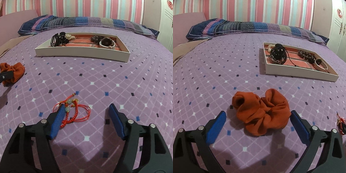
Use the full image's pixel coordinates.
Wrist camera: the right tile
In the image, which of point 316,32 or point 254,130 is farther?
point 316,32

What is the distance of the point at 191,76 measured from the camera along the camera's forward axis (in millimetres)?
211

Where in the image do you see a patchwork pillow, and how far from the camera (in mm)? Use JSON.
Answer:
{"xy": [252, 28], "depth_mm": 797}

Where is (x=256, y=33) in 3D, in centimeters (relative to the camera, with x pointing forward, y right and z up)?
(81.4, -3.6, 62.1)

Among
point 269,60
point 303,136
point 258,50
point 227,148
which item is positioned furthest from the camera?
point 258,50

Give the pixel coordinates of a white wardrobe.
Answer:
[344,26]

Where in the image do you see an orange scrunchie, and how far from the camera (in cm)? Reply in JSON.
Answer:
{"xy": [261, 111], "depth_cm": 11.1}

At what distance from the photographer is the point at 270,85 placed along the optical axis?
0.203 m

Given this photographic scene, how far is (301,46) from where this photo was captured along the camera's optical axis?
1.775ft

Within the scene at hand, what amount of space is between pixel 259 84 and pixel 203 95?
0.467 ft

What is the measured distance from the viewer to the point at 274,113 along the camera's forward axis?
108mm

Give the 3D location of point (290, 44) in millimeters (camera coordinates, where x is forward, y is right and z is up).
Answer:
(525, 234, 315)

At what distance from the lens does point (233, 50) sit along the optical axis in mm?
380

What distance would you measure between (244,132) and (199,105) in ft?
0.373

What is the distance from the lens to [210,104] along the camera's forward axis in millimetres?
144

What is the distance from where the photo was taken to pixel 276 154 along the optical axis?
9.1 cm

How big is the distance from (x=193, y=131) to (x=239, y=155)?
76 mm

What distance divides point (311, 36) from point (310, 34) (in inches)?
1.56

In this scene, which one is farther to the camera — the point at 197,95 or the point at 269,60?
the point at 269,60

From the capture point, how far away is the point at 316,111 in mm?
150
